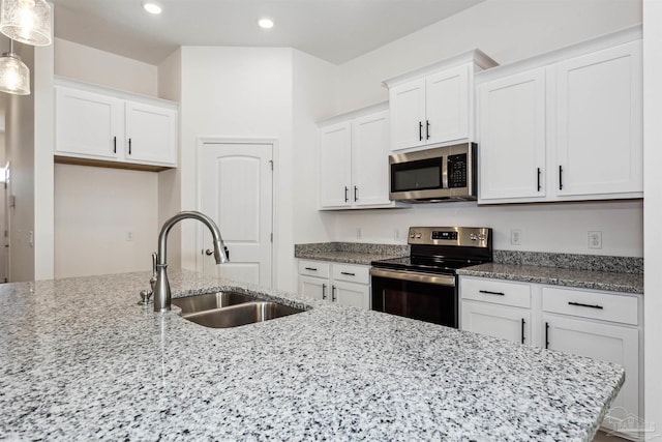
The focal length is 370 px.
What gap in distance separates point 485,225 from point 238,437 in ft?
9.15

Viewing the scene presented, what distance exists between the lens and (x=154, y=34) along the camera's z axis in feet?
11.4

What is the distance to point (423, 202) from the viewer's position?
3.29 meters

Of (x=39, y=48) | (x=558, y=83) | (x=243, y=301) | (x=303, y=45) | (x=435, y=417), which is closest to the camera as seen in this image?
(x=435, y=417)

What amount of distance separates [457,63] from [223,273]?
2795 millimetres

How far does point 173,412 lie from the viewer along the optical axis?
0.62 metres

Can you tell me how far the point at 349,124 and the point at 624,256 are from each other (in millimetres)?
2407

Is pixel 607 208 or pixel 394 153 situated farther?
pixel 394 153

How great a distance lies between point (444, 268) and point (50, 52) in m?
3.52

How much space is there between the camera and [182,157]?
3.70 m

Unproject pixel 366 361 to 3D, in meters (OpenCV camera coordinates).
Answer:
(0.08, 0.31, 0.83)

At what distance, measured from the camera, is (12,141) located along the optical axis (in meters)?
3.99

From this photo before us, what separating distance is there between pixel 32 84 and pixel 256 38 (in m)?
1.88

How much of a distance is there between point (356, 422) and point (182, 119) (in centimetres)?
370

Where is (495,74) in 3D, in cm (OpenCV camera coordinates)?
(114, -101, 257)

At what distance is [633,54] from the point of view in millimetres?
2033

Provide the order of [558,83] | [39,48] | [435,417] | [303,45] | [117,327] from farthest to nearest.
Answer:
[303,45] → [39,48] → [558,83] → [117,327] → [435,417]

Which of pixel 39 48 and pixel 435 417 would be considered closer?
pixel 435 417

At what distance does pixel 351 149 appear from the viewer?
3.62m

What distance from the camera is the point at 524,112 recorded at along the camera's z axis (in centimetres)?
243

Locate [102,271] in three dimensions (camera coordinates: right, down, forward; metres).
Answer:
(-2.35, 0.52, 3.84)

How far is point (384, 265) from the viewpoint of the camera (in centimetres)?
295

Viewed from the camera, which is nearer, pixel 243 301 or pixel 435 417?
pixel 435 417
